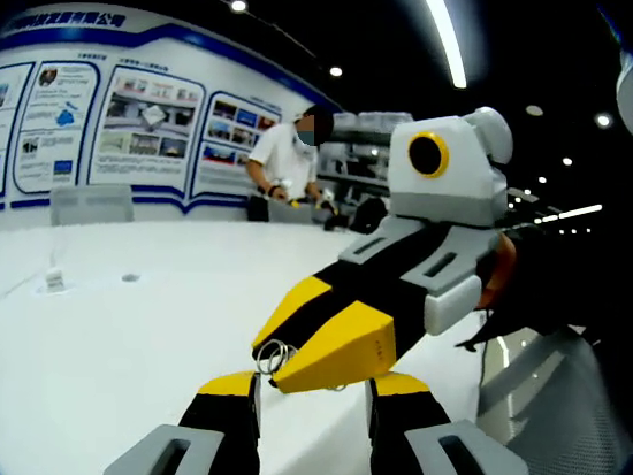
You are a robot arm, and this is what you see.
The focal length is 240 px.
Q: Depth to the spot at pixel column 472, row 82, please.
A: Looks like 2158mm.
Q: Compute the depth of the spot at pixel column 149, row 291 in camera coordinates.
A: About 357mm.
Q: Depth check: is the spot at pixel column 299, row 460 in front of the spot at pixel column 288, row 148 from the camera's point of view? Yes or no?
A: Yes
